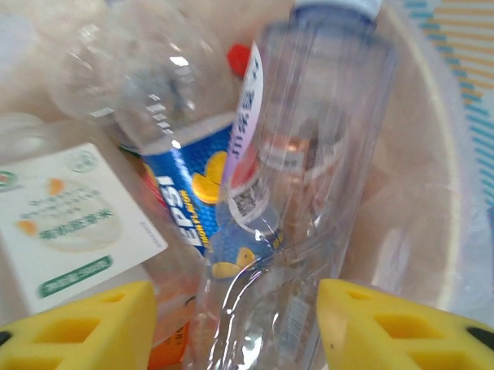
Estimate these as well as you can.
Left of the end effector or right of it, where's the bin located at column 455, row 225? Right, that's it.
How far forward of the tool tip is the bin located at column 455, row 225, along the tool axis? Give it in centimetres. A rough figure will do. About 2 centimetres, forward only.
